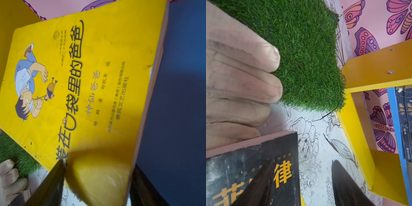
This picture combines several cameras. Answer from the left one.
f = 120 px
(1) how much left or right till im lined up with the yellow cartoon-boy book at (75, 80)
I need it in meters. Reply in plain English.
Solution: The side-to-side move that centers the gripper on the yellow cartoon-boy book at (75, 80) is 0.015 m left.
(2) how much further forward from the fingertips to the yellow cartoon-boy book at (75, 80)
I need it in meters. Reply in plain English.
Solution: Moving straight along its axis, the tool tip reaches the level of the yellow cartoon-boy book at (75, 80) after 0.038 m.
